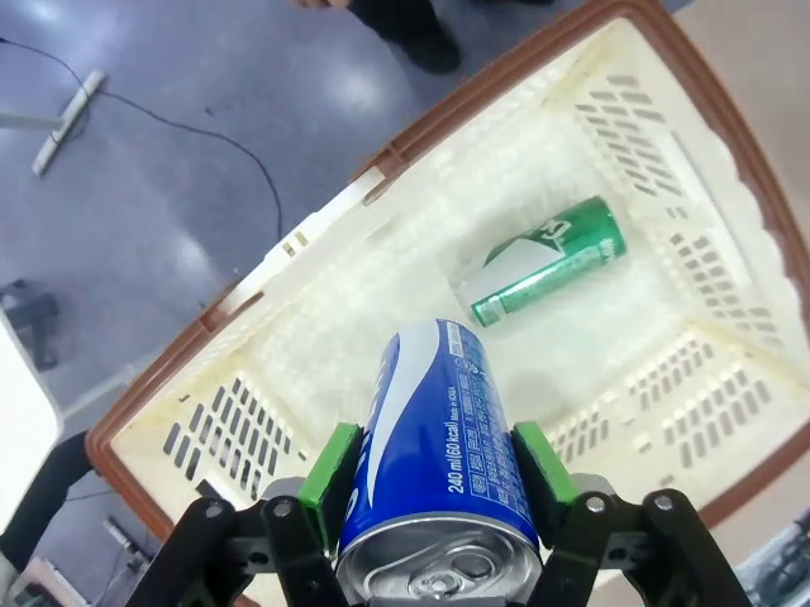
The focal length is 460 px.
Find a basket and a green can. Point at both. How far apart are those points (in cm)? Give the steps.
Basket: at (660, 369), depth ≈ 34.4 cm
Green can: at (580, 239), depth ≈ 31.3 cm
Offset in the image plane ≈ 13.4 cm
Depth offset = 34.4 - 31.3 = 3.1 cm
Straight-line distance = √(offset in the image plane² + depth offset²) = √(13.4² + 3.1²) = 13.8 cm
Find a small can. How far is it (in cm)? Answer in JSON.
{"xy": [439, 527], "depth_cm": 9.0}
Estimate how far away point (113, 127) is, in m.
1.268
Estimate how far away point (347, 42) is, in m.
1.133
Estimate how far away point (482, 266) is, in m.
0.336
